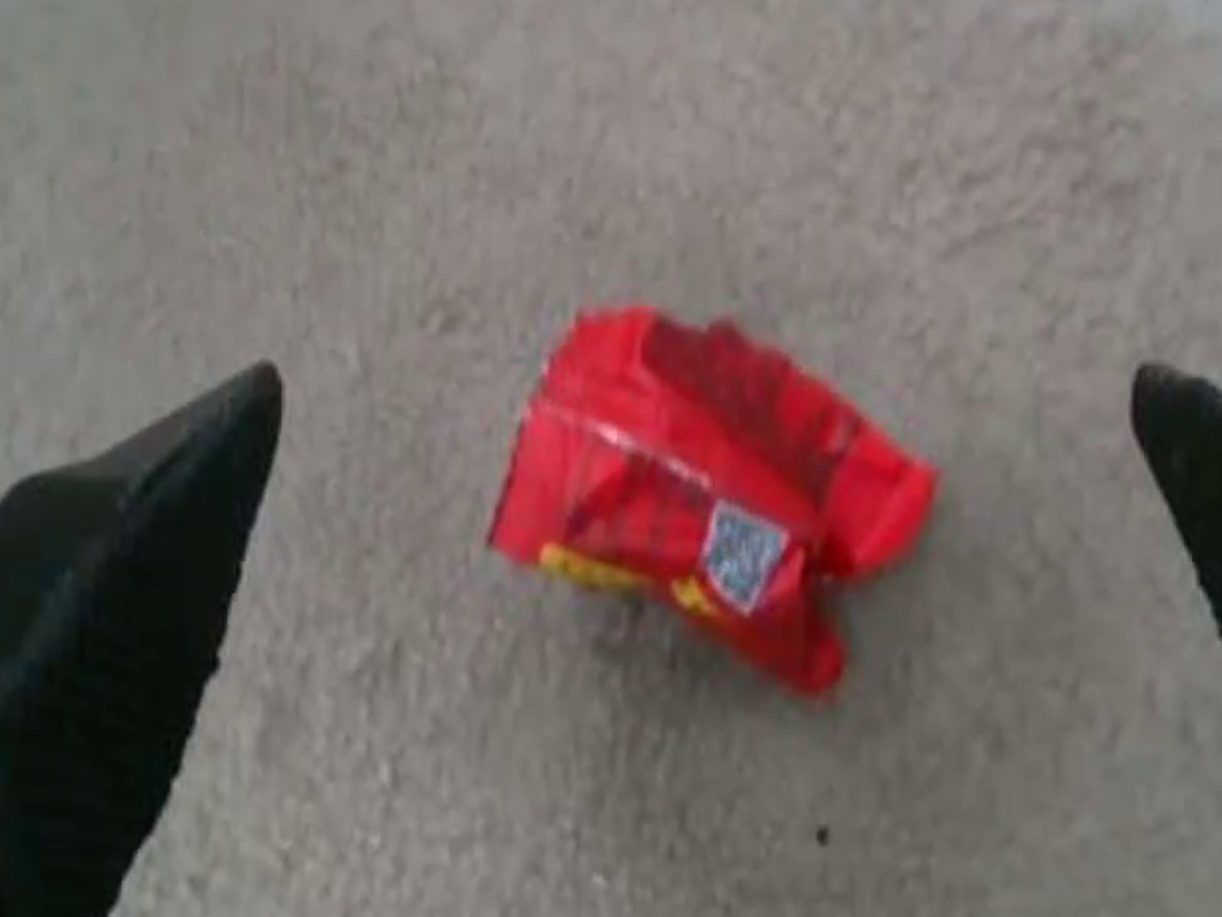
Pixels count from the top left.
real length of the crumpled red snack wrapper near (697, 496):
7.1 cm
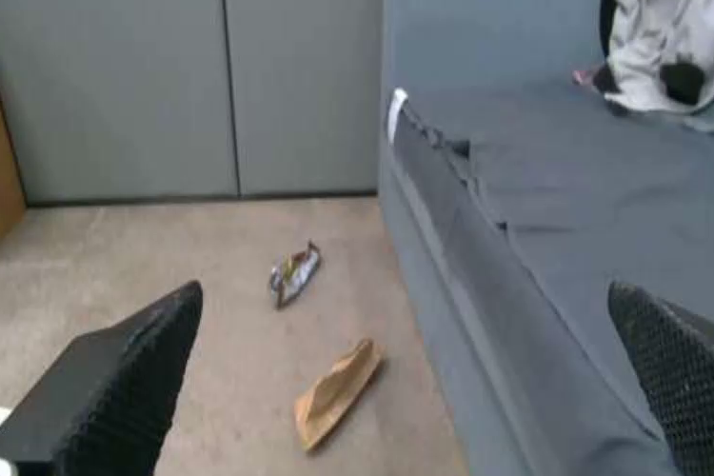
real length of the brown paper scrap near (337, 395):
20.3 cm
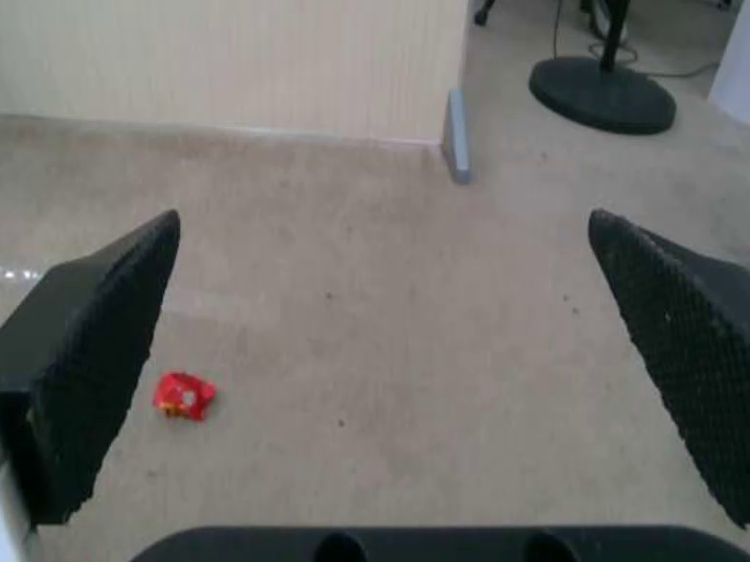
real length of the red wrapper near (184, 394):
6.6 cm
